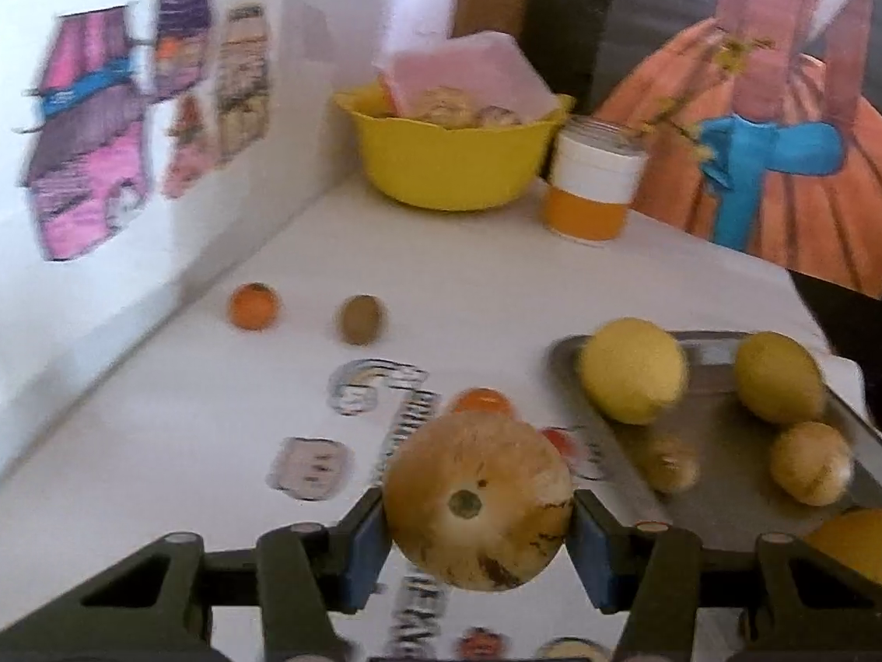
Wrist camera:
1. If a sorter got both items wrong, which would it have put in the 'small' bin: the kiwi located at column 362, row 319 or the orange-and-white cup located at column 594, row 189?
the orange-and-white cup
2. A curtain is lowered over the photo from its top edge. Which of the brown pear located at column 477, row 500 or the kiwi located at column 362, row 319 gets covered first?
the kiwi
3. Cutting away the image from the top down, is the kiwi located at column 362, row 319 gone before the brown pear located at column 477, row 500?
yes
